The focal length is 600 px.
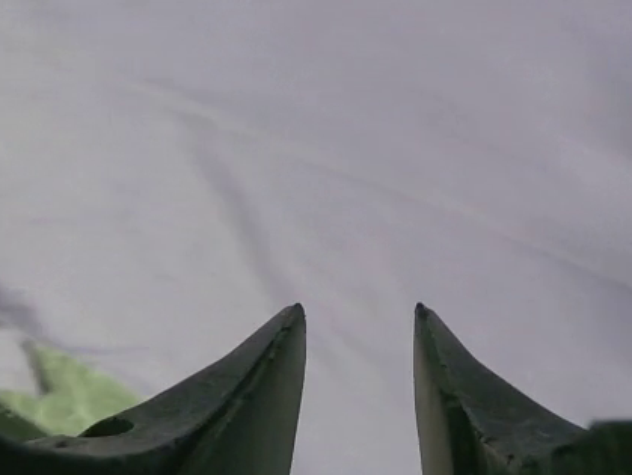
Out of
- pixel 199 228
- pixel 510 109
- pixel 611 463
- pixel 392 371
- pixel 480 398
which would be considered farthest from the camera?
pixel 199 228

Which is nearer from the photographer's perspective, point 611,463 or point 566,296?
point 611,463

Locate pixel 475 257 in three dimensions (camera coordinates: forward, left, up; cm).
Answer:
(24.8, -6.8, -0.8)

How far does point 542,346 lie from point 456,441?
0.20 metres

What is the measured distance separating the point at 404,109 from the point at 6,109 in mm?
251

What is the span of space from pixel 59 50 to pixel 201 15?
0.322 ft

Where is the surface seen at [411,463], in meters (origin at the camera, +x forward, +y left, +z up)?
(0.322, -0.053, -0.125)

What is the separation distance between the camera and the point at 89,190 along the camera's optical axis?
0.36 metres

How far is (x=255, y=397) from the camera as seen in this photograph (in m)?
0.10

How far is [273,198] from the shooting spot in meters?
0.29

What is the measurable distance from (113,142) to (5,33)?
0.276 ft

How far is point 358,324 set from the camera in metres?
0.30

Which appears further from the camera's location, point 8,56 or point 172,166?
point 8,56

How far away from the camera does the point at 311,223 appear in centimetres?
28.6

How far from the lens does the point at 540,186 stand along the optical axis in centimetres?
22.2

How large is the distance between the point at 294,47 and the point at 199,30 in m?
0.05

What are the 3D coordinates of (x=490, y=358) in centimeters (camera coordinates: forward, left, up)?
(26.6, -8.1, -5.6)

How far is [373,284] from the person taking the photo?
0.927 ft

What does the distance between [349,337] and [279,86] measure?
0.13m

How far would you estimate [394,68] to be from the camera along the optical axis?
0.23 m

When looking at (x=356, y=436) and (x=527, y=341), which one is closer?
(x=527, y=341)

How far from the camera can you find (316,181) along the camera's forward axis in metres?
0.28

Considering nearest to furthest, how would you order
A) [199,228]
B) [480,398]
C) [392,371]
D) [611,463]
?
[611,463] → [480,398] → [392,371] → [199,228]
